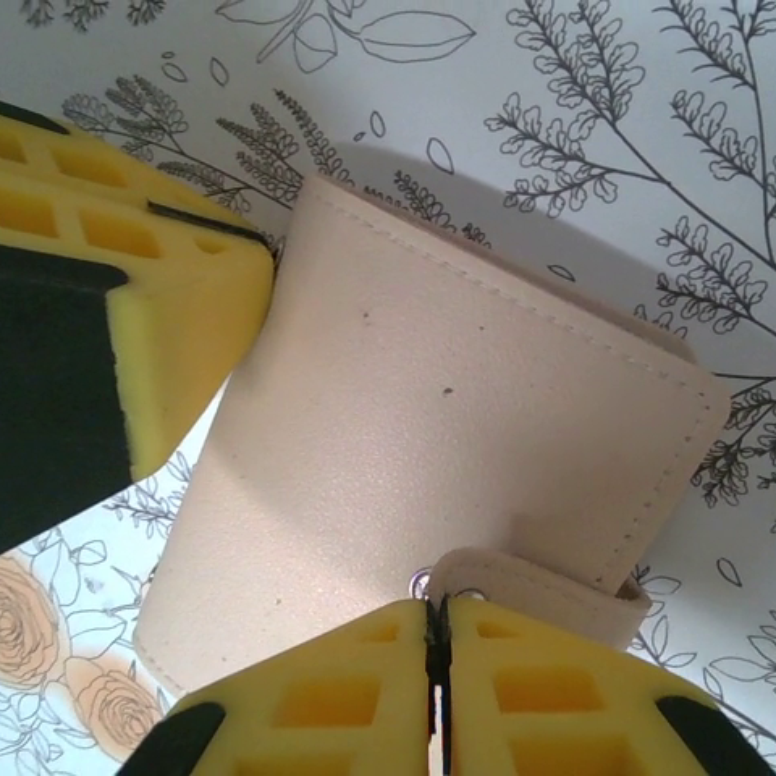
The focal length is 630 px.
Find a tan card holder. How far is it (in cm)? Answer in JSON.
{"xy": [437, 411], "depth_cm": 9.8}
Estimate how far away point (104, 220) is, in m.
0.088
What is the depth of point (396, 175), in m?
0.113
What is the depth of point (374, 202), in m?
0.103
